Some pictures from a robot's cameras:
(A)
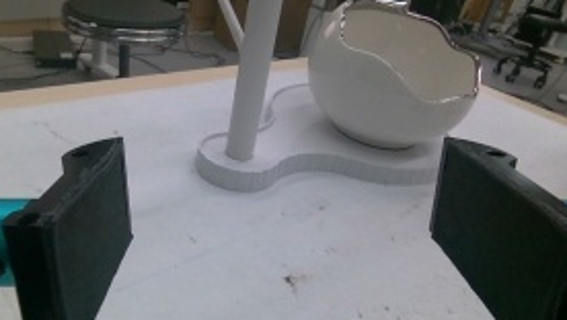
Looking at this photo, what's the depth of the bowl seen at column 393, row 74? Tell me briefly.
Depth: 31.1 cm.
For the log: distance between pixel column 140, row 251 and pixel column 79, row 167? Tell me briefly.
Around 15.8 cm, point to point.
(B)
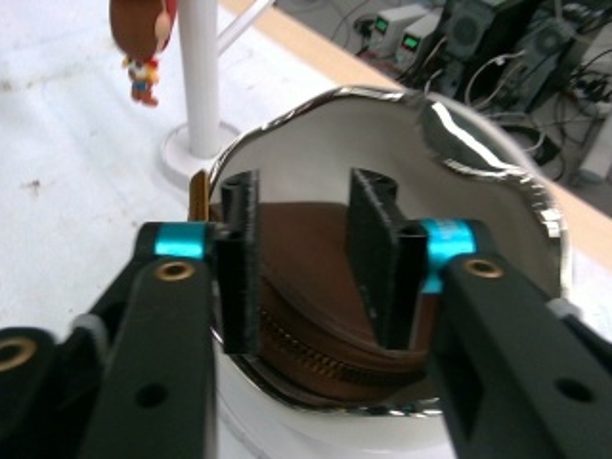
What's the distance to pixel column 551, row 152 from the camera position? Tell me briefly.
Roughly 141.8 cm from the viewpoint.
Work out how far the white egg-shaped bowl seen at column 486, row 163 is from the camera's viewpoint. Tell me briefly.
Roughly 14.1 cm.
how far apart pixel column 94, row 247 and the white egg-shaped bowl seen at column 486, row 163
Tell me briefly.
About 20.3 cm apart.
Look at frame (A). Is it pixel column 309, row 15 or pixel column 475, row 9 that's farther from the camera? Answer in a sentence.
The more distant is pixel column 475, row 9.
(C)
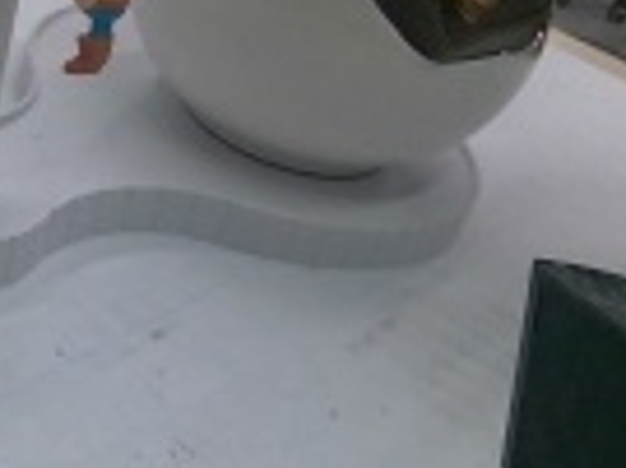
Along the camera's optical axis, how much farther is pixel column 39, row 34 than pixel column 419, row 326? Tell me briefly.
Something like 5.3 cm.
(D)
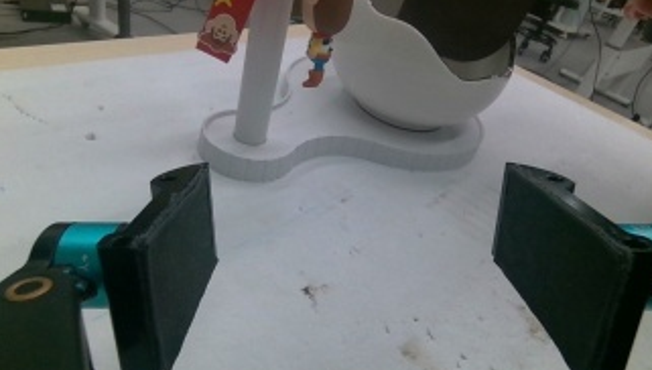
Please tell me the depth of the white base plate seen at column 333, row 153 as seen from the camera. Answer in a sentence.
That's 30.0 cm.
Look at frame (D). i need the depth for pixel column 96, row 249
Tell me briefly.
Approximately 7.6 cm.
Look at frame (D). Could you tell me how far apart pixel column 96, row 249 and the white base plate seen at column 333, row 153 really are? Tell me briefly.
Somewhere around 23.1 cm.
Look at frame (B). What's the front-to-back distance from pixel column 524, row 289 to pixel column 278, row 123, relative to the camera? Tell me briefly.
About 10.7 cm further away.
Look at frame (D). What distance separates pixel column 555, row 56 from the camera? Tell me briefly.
Maybe 330.6 cm.
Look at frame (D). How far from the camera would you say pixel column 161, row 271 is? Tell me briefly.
Around 7.6 cm.
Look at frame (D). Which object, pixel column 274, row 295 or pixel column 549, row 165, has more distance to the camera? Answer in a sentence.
I think pixel column 549, row 165.
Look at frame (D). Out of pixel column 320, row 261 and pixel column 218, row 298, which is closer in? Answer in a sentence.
Pixel column 218, row 298 is nearer the lens.
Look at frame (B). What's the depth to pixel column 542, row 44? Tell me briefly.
Close to 137.9 cm.
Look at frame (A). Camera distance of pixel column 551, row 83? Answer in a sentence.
Pixel column 551, row 83 sits about 334.6 cm away.
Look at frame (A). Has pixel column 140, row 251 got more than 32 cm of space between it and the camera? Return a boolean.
false
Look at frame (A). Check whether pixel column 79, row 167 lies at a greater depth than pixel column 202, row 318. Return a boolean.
false
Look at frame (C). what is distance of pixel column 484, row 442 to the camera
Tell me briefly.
Around 27.2 cm.
